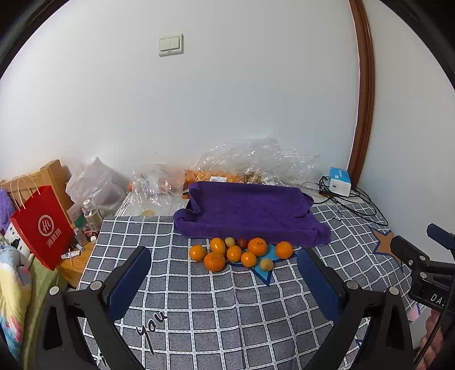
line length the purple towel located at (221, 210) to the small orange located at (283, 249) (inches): 8.2
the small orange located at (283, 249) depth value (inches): 13.5
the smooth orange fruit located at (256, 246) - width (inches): 1.7
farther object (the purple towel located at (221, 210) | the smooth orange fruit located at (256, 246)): purple towel
